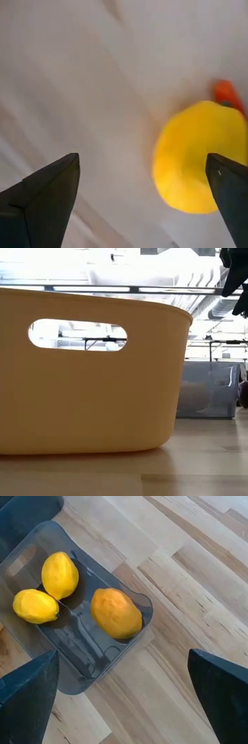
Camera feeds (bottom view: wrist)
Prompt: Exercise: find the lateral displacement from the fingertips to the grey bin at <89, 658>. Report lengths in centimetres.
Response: The TCP must translate sideways to align with the grey bin at <89, 658>, by 3.7 centimetres left.

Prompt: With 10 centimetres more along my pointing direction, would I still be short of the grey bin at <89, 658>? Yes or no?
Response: Yes

